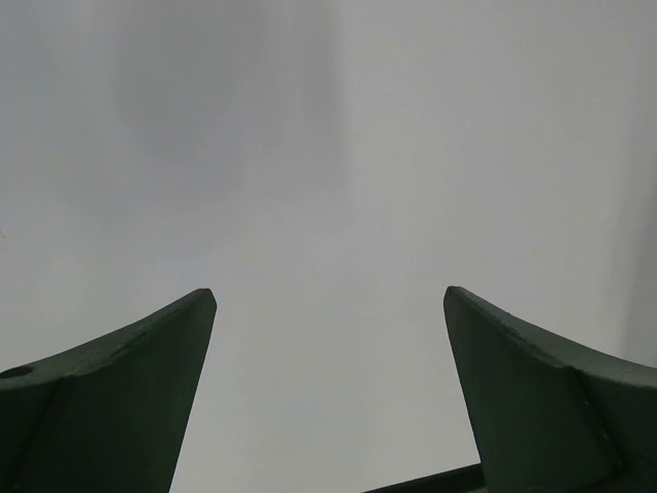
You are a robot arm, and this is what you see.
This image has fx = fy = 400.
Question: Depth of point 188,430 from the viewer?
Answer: 34.2 centimeters

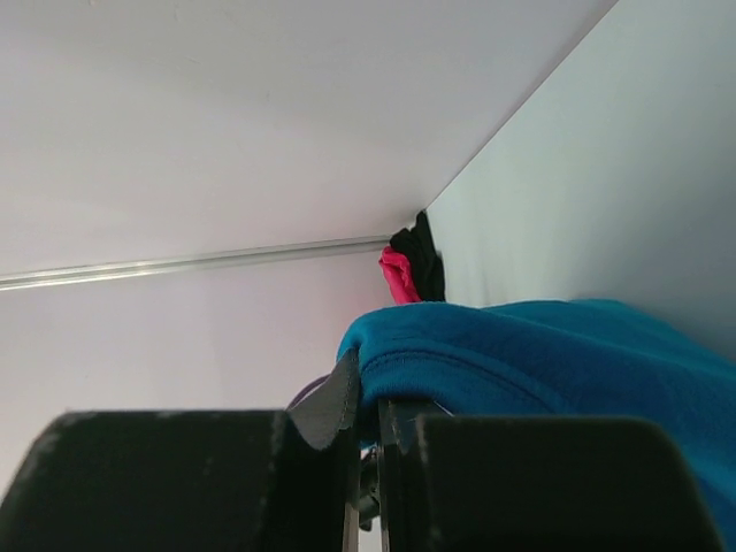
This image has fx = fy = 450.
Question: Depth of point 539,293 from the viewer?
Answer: 44.3 centimeters

